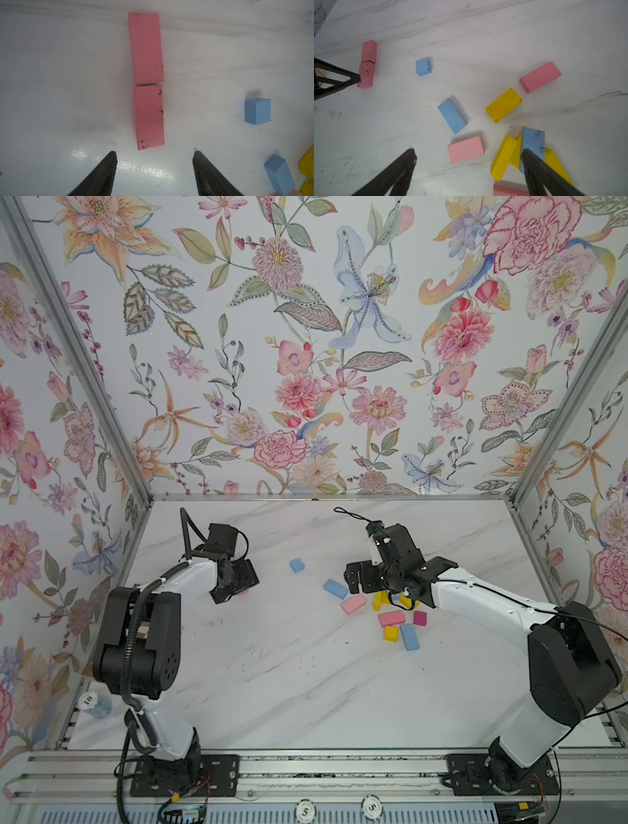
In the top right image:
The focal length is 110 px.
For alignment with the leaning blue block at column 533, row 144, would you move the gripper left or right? Right.
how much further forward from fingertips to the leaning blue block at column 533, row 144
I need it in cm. 5.2 cm.
